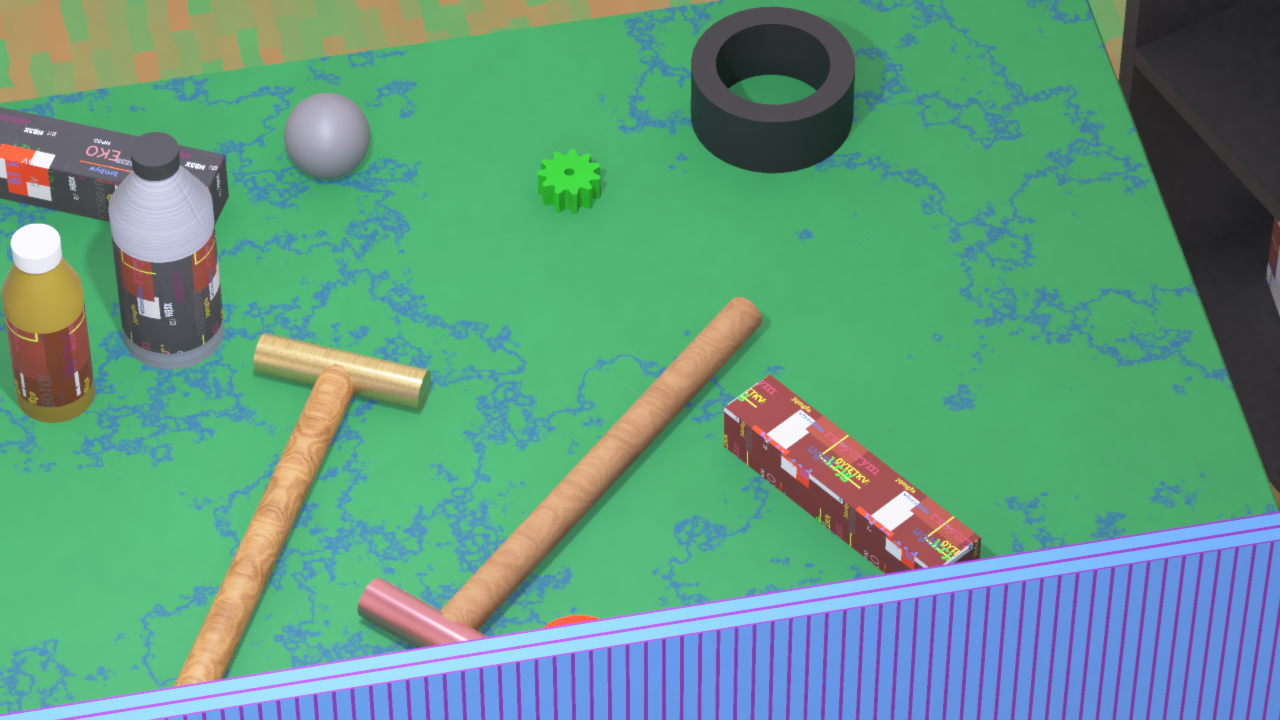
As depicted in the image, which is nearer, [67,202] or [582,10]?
[67,202]

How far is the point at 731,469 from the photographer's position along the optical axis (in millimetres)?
3165

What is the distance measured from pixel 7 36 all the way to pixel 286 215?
1339 mm

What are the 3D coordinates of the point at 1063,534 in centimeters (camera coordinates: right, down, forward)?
(26.2, 10.8, 312.8)

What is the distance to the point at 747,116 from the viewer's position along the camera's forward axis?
10.843 ft

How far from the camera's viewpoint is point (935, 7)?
3442 millimetres

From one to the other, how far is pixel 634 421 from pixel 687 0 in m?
1.51

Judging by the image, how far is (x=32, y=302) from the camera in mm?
3115

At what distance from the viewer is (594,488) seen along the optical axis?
123.14 inches

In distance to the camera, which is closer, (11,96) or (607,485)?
(607,485)

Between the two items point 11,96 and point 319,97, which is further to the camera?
point 11,96

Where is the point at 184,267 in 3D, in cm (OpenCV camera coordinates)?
(-28.5, -5.8, 315.6)

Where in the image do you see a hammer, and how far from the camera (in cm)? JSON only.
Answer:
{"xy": [292, 478], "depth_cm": 312.8}

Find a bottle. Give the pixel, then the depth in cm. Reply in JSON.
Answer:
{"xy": [47, 328], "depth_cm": 312.6}

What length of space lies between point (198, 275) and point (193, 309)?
28mm

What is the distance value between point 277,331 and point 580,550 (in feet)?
0.88

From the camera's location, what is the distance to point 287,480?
312.6cm

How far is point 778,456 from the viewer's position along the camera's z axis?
10.268 feet

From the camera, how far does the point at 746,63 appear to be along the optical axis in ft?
11.11
